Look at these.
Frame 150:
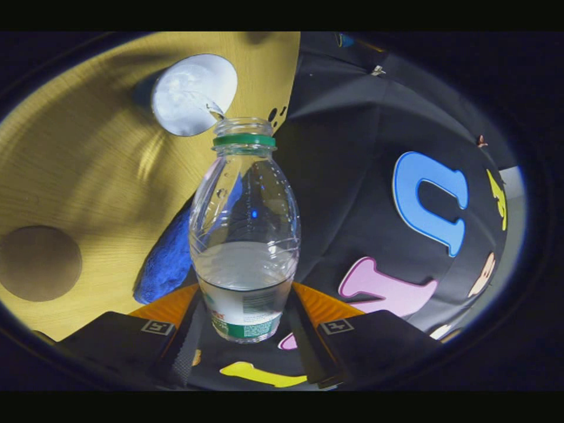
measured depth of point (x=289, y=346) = 0.33 meters
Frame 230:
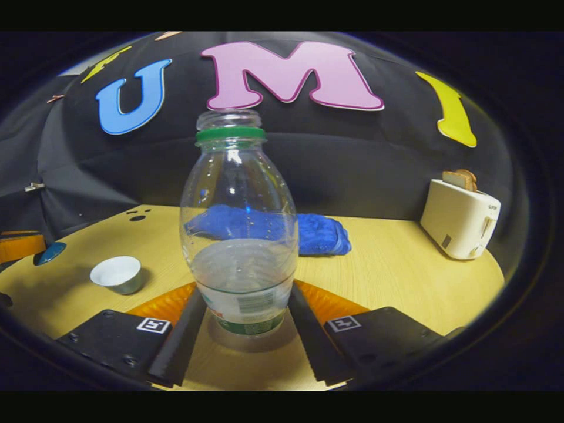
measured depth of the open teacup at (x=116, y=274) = 0.17 meters
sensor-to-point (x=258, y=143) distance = 0.09 meters
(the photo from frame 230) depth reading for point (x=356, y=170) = 0.40 meters
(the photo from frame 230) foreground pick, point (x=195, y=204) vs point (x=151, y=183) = point (x=195, y=204)
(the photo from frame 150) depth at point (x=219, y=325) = 0.11 meters
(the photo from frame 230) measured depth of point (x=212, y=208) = 0.08 meters
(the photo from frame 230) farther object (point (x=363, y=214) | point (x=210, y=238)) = point (x=363, y=214)
